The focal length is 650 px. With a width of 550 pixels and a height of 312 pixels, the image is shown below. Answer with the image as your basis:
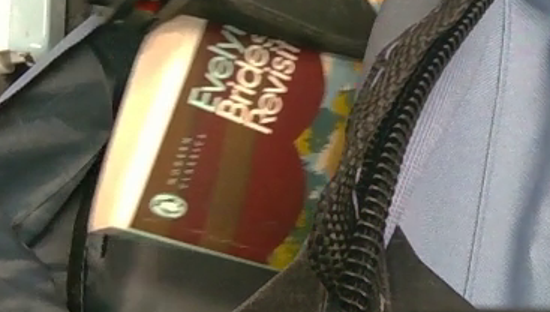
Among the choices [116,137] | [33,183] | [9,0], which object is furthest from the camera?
[9,0]

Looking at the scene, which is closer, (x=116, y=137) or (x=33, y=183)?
(x=116, y=137)

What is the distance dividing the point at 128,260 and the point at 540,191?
19.8 centimetres

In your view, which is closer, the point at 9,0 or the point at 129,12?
the point at 129,12

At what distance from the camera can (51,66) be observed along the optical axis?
0.889 ft

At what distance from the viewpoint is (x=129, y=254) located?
332mm

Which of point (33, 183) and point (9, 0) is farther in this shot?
point (9, 0)

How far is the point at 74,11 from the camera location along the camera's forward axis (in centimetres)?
39.2

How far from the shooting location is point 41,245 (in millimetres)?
320

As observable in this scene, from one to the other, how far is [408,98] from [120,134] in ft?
0.386

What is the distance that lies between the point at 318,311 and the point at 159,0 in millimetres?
140

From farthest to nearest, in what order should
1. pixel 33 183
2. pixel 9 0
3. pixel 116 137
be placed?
pixel 9 0 > pixel 33 183 > pixel 116 137

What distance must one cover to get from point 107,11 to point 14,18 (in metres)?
0.161

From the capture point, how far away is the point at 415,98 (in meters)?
0.113

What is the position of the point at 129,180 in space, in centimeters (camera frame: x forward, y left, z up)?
(20.2, 4.2, -0.7)

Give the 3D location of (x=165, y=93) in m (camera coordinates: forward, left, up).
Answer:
(0.204, 0.032, 0.019)

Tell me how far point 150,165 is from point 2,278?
126mm

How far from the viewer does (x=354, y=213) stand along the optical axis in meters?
0.104

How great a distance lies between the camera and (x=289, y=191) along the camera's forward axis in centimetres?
21.2

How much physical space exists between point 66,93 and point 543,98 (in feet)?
0.677

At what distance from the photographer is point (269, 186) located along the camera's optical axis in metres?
0.210

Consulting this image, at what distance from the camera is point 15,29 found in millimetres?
363

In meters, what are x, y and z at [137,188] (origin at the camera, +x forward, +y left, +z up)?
(0.201, 0.040, -0.009)
